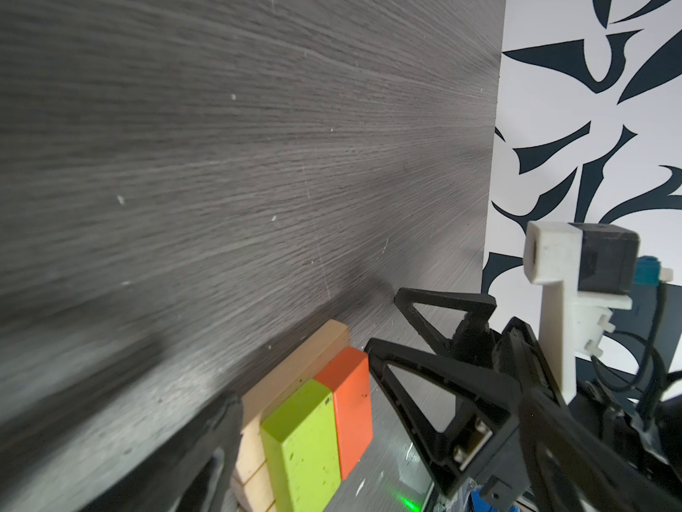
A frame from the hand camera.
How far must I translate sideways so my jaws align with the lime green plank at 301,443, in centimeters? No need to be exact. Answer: 3 left
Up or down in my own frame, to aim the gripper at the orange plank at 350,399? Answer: down
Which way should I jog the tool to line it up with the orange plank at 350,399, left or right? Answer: left
